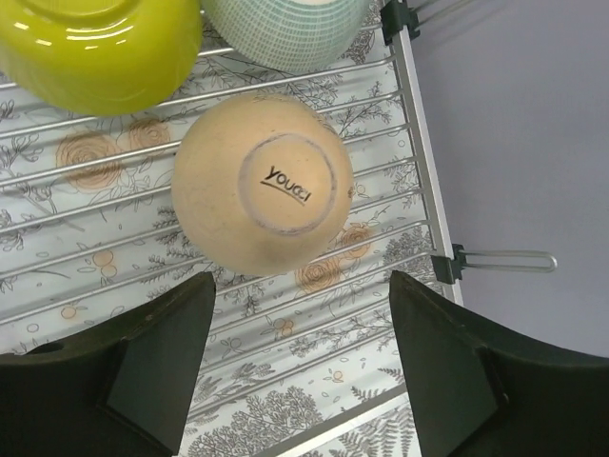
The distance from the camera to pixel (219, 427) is 287 millimetres.
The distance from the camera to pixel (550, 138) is 246 millimetres.
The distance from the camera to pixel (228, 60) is 268 millimetres.
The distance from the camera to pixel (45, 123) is 234 millimetres.
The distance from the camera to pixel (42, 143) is 234 millimetres.
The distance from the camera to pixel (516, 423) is 62 millimetres.
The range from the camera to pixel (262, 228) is 179 millimetres.
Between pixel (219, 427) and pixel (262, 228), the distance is 192 millimetres.
